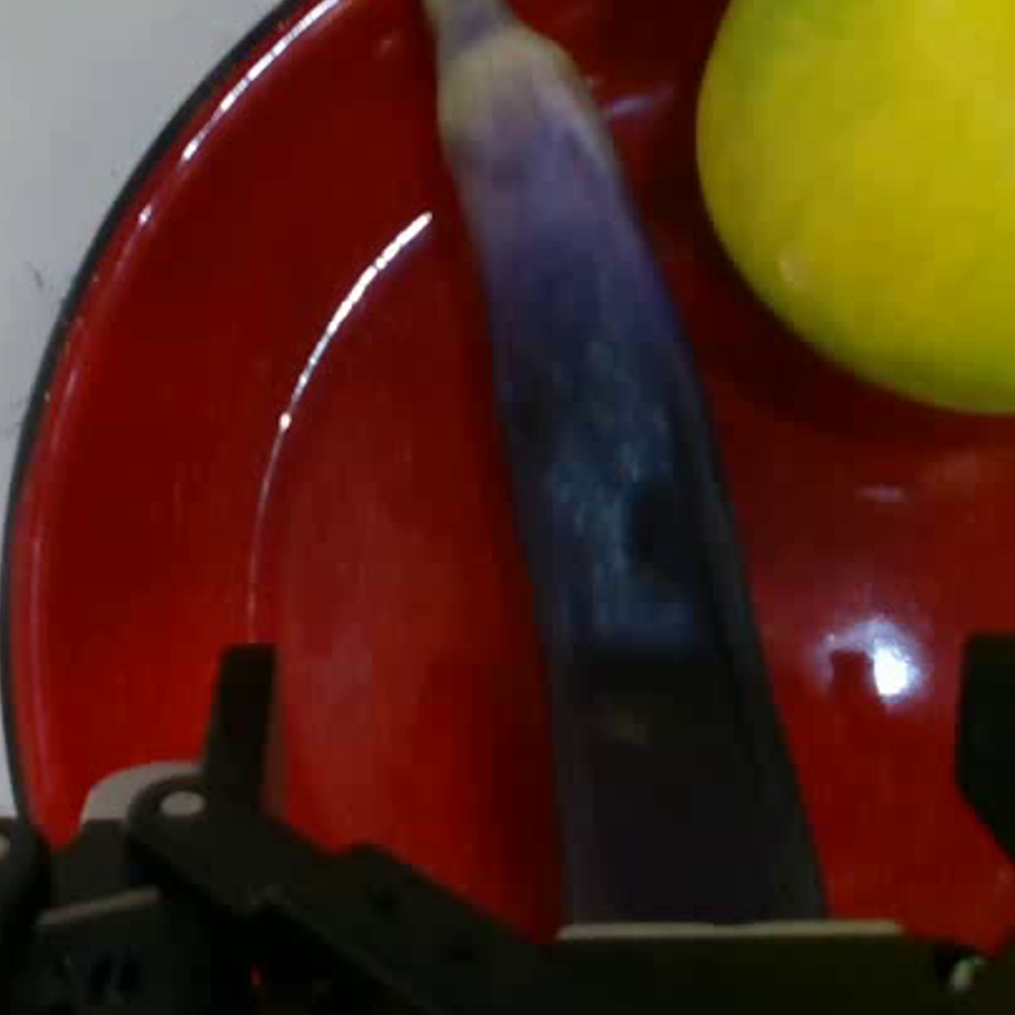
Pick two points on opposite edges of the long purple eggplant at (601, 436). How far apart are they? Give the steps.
Real size ~ 3.0 cm
Edge pixels: (502, 453), (706, 420)
Size in pixels = sqrt((706 - 502)**2 + (453 - 420)**2) = 207 px
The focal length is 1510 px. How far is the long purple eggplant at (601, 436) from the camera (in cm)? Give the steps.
Depth = focal length * real size / size in pixels = 1510 * 3.0 / 207 = 21.9 cm
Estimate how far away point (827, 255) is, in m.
0.204
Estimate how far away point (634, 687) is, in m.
0.215
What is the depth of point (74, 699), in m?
0.238
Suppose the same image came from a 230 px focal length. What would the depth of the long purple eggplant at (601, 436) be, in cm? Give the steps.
Depth = focal length * real size / size in pixels = 230 * 3.0 / 207 = 3.3 cm
